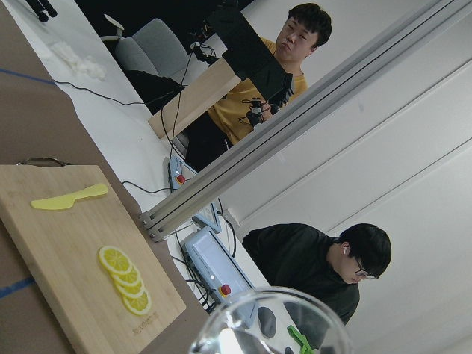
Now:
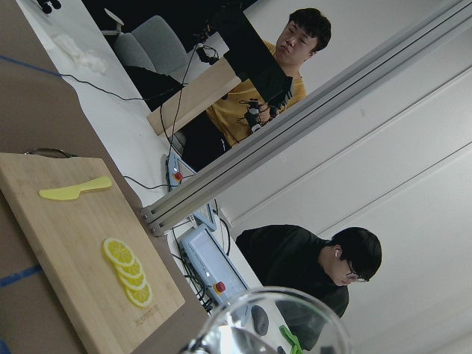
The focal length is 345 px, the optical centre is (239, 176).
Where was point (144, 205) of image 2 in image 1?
[143, 210]
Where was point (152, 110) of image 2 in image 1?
[153, 113]
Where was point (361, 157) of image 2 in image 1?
[368, 151]
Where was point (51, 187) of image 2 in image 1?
[44, 197]
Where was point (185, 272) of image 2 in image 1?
[189, 277]
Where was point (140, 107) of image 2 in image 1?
[141, 111]
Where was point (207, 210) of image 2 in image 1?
[211, 211]
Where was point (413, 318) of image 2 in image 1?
[427, 313]
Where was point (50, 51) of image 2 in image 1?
[46, 59]
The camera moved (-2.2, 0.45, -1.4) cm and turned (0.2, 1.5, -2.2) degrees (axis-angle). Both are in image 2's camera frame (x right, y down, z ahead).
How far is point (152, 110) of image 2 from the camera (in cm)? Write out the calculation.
In image 1: (153, 113)
Lens distortion: small
Corrected for the turn = (153, 113) rotated by (-0.2, -1.5, 2.2) degrees = (146, 110)
Parallax in x = 146 − 152 = -6 px, too small to triangulate
Estimated depth ≈ 155.6 cm
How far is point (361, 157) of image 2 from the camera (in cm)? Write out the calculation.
In image 1: (368, 151)
Lens distortion: small
Corrected for the turn = (368, 151) rotated by (-0.2, -1.5, 2.2) degrees = (359, 157)
Parallax in x = 359 − 361 = -2 px, too small to triangulate
Estimated depth ≈ 246.4 cm
